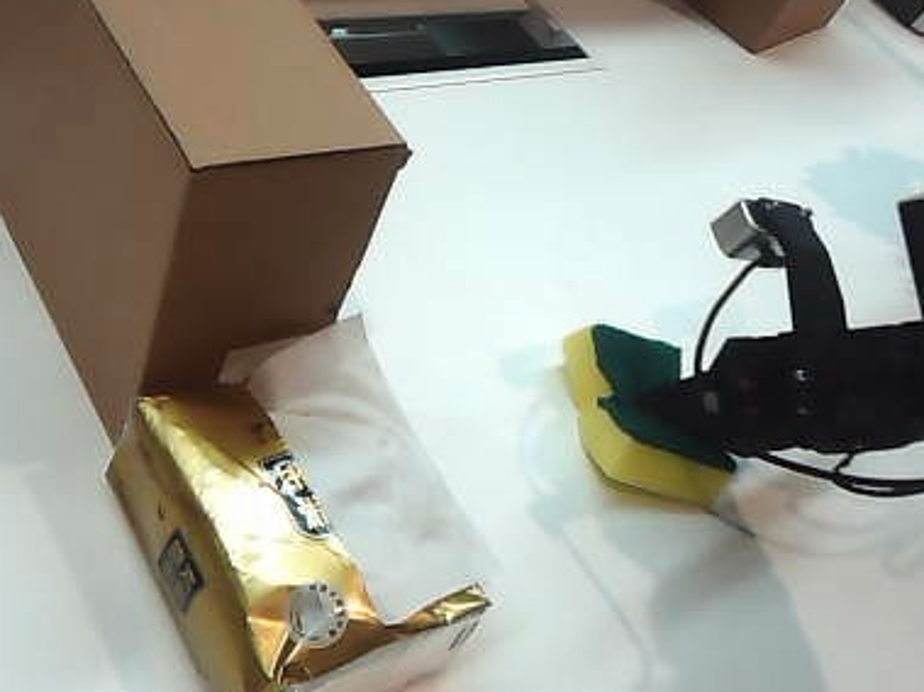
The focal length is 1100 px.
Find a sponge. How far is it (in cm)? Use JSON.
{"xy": [608, 364], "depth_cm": 59.5}
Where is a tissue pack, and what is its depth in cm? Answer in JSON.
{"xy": [288, 642], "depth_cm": 39.4}
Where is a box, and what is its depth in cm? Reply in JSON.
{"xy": [186, 162], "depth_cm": 37.0}
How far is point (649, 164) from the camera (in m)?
0.82
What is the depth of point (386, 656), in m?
0.41
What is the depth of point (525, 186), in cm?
74.7
